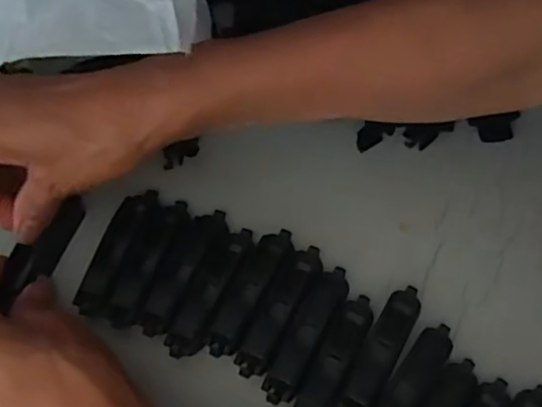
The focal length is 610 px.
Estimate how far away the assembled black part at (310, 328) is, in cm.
31.0
